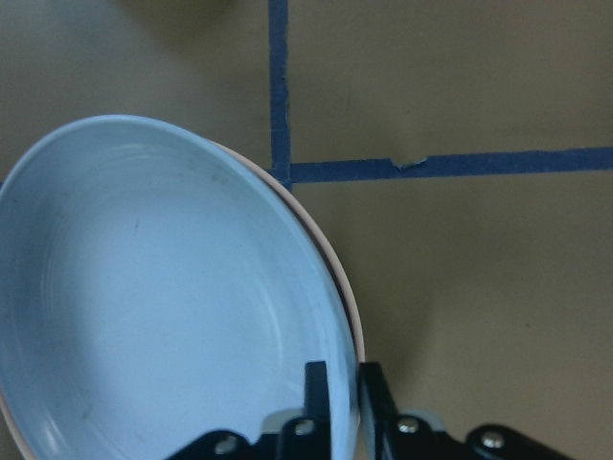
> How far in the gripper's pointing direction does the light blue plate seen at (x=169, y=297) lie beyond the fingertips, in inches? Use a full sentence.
Moving straight along its axis, the tool tip reaches the level of the light blue plate seen at (x=169, y=297) after 1.5 in.
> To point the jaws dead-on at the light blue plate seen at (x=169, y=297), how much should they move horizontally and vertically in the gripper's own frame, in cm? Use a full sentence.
To line the gripper up with the light blue plate seen at (x=169, y=297) in its own frame, it should move 7.4 cm left and 2.6 cm up.
